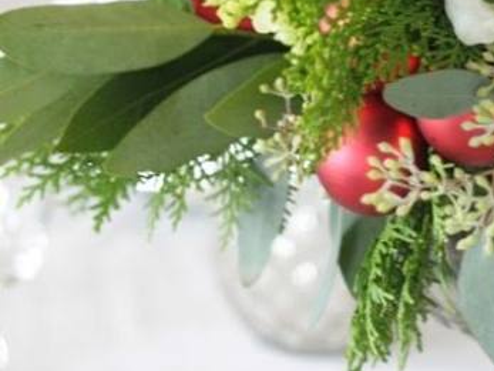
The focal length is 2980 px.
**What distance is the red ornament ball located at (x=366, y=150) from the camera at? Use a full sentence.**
The range from the camera to the red ornament ball located at (x=366, y=150) is 36.9 inches.

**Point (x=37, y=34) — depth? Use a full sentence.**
The camera is separated from point (x=37, y=34) by 37.0 inches.

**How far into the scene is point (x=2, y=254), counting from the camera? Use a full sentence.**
The estimated depth of point (x=2, y=254) from the camera is 44.9 inches.

